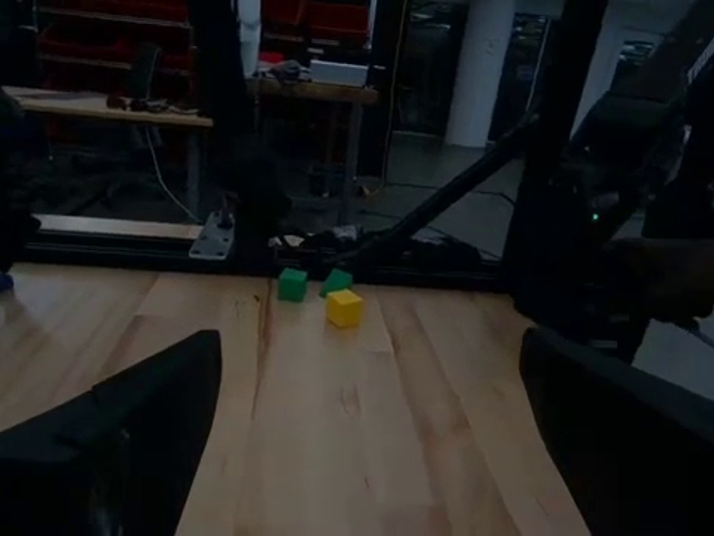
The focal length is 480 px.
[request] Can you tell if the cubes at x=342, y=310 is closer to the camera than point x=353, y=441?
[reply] No.
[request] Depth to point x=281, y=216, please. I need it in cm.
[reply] About 62.9 centimetres.
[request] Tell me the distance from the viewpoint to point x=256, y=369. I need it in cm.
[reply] About 45.2 centimetres.
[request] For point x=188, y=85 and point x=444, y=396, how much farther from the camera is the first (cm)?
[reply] About 287.5 centimetres.
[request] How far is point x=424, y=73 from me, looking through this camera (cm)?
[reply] About 516.4 centimetres.
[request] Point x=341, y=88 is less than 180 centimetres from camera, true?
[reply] No.
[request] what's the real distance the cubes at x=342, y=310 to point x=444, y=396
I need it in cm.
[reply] About 14.9 centimetres.
